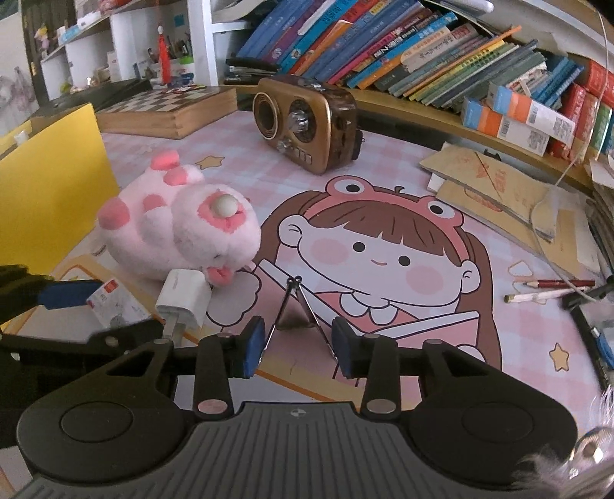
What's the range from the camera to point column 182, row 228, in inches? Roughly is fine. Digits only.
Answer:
6
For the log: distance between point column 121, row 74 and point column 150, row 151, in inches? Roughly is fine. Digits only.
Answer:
22
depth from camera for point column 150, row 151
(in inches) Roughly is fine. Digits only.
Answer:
14
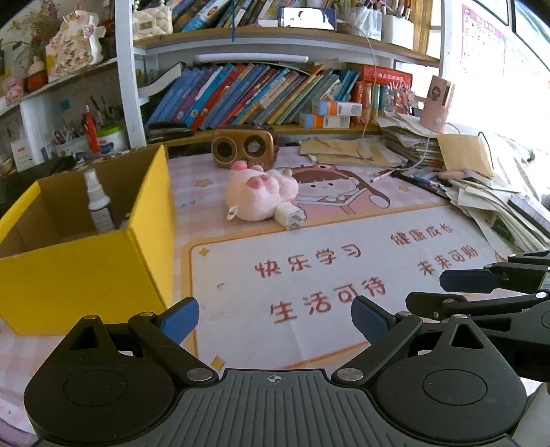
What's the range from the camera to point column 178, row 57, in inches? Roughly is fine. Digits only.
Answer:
25
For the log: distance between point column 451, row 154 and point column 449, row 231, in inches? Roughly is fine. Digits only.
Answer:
12
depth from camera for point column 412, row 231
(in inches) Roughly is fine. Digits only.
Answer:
14
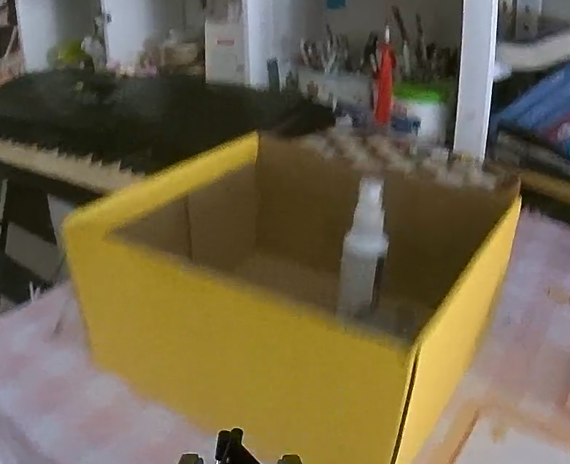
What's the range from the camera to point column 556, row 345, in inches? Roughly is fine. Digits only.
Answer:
16
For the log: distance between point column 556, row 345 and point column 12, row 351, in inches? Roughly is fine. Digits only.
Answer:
18
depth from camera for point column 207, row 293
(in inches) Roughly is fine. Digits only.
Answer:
11
